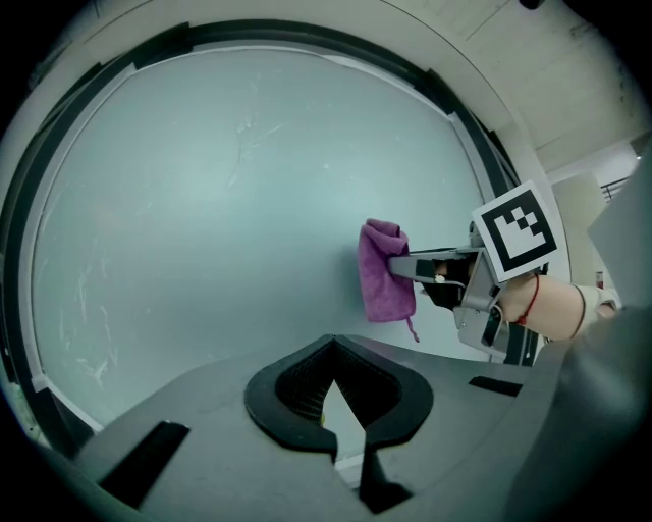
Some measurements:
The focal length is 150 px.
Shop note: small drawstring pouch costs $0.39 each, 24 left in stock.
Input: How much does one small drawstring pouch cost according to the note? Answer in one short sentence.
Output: One small drawstring pouch costs $0.39.
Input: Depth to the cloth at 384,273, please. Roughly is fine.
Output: 20 cm.
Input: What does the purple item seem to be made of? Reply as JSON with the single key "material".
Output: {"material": "fabric"}
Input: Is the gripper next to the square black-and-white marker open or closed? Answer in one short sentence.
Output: It is closed on the purple item.
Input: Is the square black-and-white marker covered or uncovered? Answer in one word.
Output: Uncovered
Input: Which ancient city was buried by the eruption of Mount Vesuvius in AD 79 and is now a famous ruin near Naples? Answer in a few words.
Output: Pompeii
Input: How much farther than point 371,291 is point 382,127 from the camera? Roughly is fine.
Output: 11 cm.
